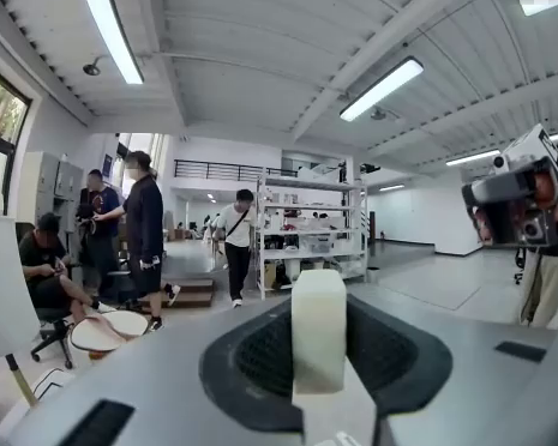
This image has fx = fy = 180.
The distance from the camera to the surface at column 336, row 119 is 2.62 m.
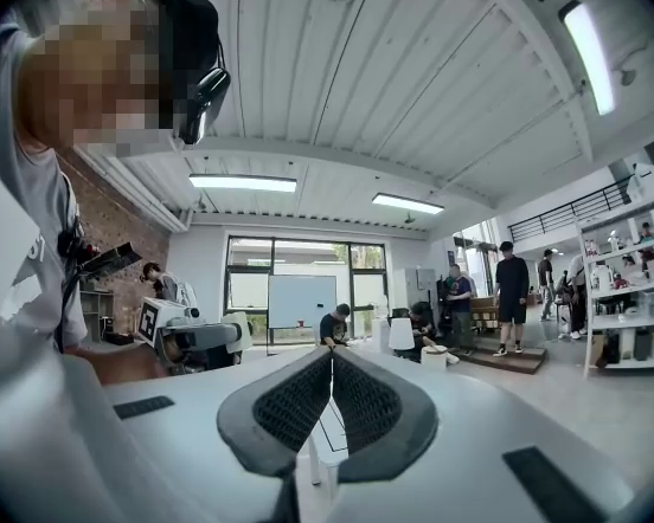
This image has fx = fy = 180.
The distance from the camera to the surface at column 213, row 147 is 1.43 m.
